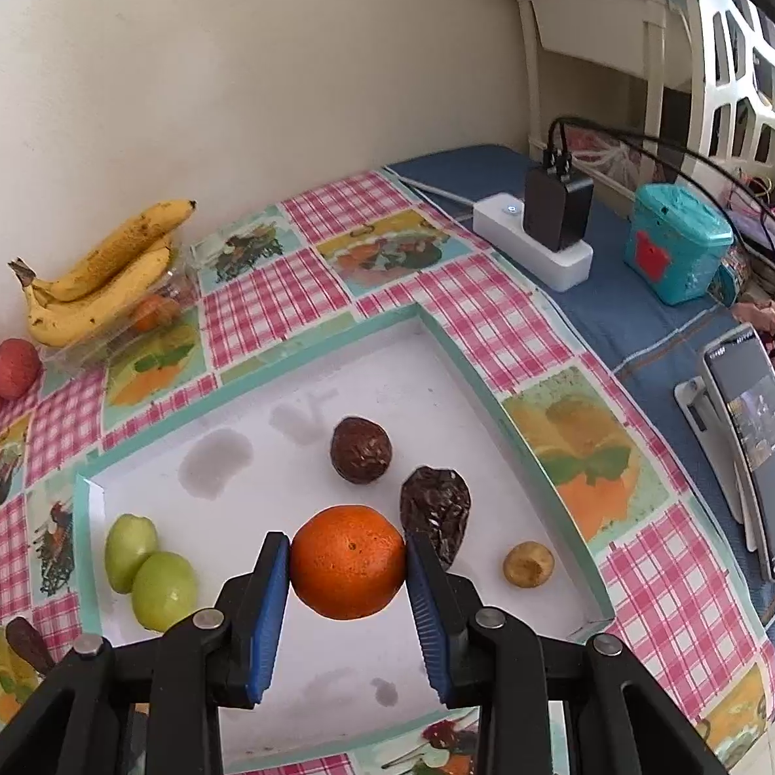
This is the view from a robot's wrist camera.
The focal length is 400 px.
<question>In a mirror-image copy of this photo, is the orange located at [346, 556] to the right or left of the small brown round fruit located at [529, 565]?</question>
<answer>Right.</answer>
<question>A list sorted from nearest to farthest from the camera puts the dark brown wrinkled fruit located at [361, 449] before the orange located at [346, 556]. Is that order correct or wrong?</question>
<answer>Wrong.</answer>
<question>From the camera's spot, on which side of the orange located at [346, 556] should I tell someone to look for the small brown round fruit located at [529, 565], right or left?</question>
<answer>Right.</answer>
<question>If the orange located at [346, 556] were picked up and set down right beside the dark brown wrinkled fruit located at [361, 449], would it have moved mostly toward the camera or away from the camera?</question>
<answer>Away from the camera.</answer>
